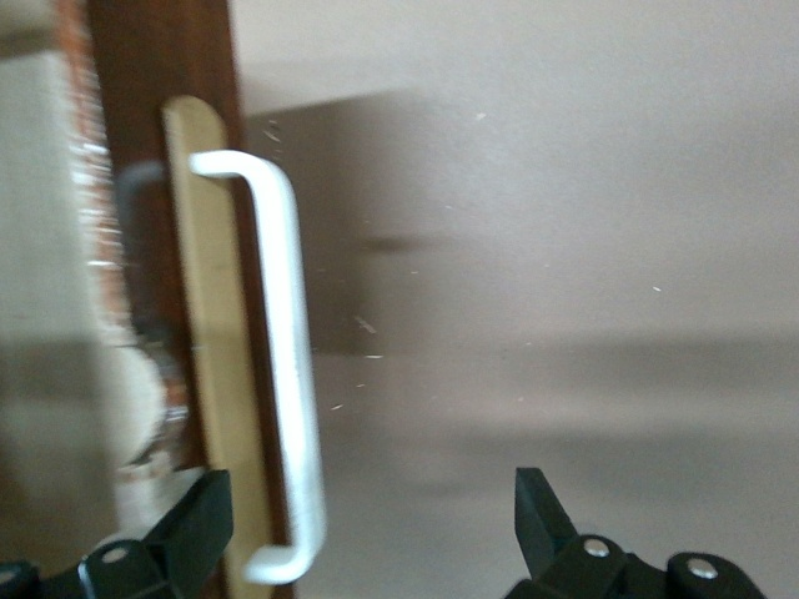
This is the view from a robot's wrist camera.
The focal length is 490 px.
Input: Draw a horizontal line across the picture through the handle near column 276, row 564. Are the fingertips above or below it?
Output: In the picture, the fingertips are above the handle near column 276, row 564.
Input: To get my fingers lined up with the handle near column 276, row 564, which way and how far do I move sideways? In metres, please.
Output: Approximately 0.039 m left.
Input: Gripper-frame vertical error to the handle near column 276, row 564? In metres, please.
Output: Move the gripper 0.041 m down.
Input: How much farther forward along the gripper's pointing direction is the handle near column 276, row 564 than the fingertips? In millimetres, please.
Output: Something like 19 mm.
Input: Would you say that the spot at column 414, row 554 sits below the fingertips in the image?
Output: Yes.
